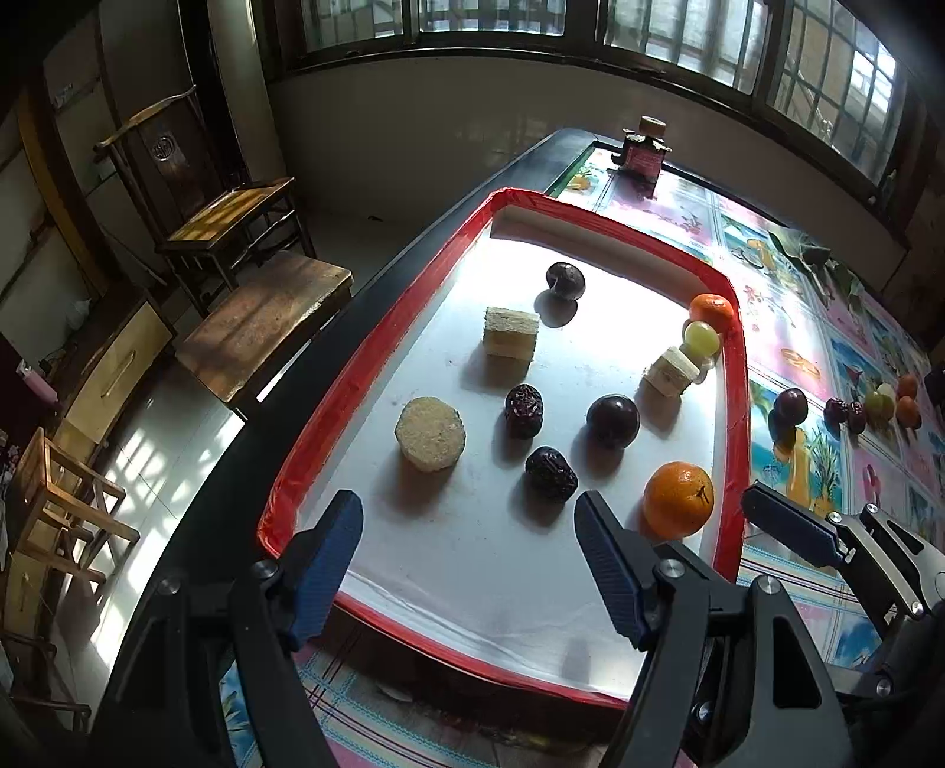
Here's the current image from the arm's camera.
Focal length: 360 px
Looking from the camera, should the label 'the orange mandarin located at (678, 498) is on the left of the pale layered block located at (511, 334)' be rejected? yes
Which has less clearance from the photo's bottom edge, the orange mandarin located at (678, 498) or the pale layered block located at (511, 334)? the orange mandarin
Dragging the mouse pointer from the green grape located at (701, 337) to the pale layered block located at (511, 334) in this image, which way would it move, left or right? left
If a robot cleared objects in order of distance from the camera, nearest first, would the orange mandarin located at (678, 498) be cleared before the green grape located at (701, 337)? yes
